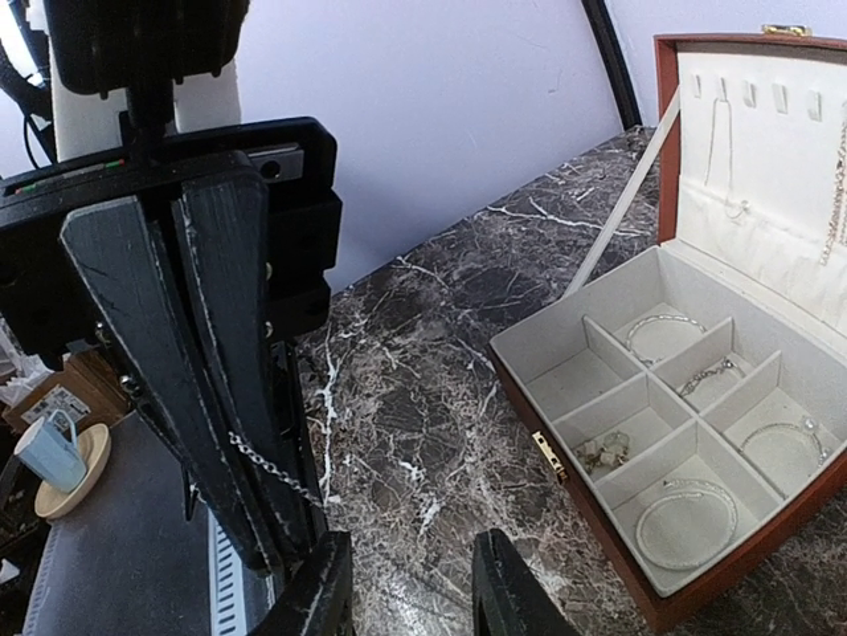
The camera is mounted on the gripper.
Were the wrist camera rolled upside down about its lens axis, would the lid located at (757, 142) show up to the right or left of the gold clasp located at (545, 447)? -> Left.
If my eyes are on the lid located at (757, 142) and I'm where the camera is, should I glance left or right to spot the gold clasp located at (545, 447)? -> Left.
